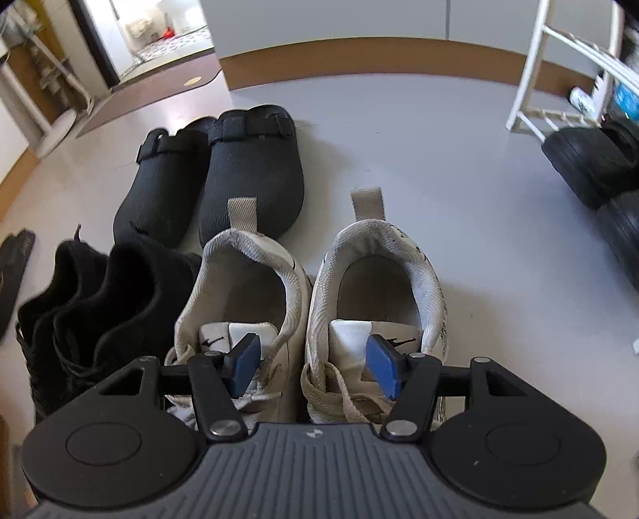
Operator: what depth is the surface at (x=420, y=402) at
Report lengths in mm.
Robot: ~66 mm
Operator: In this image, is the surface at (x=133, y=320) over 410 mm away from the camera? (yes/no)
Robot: no
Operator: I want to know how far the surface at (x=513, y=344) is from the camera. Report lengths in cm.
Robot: ~23.1 cm
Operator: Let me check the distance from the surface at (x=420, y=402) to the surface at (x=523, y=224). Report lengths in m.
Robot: ~0.334 m
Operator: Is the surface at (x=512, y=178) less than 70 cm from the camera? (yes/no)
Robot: yes
